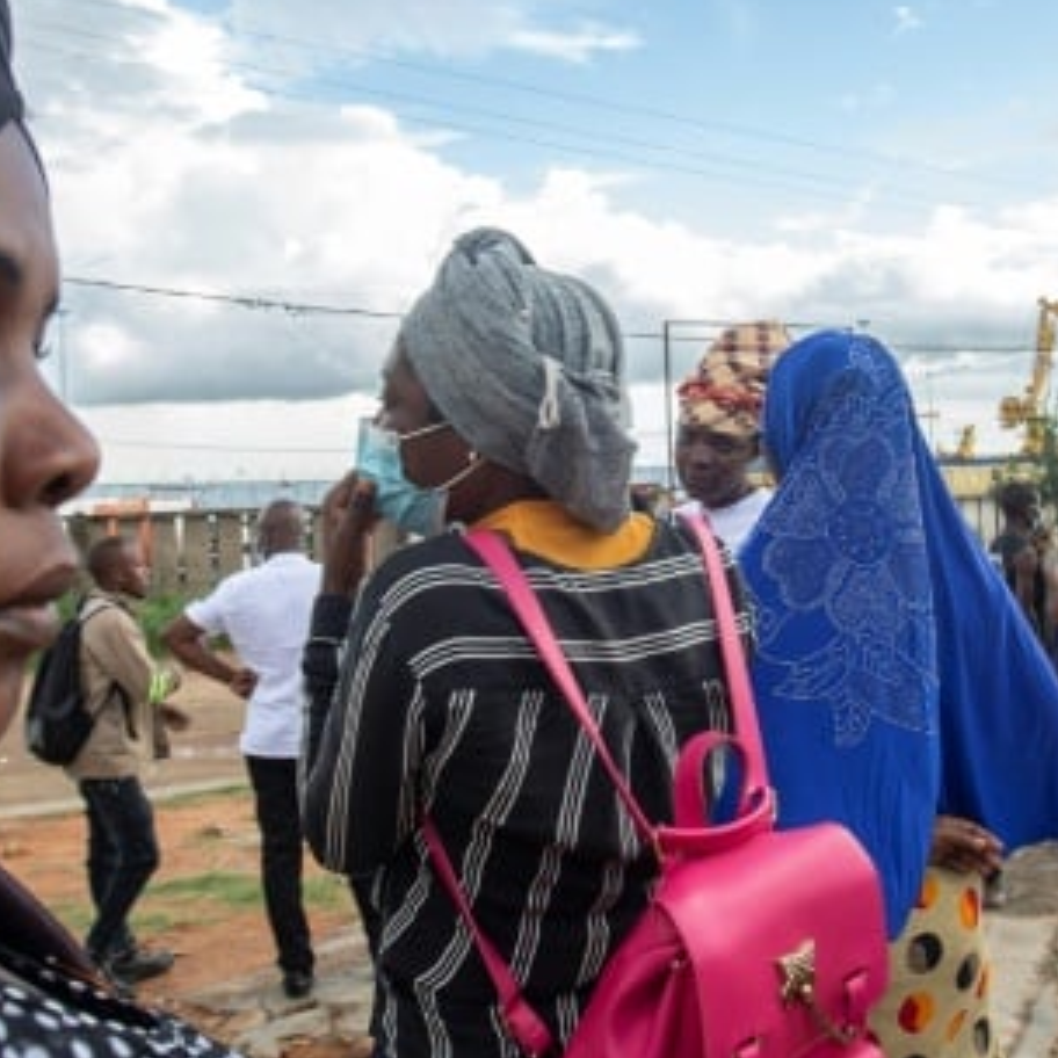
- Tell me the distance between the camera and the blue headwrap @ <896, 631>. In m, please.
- 1.76 meters
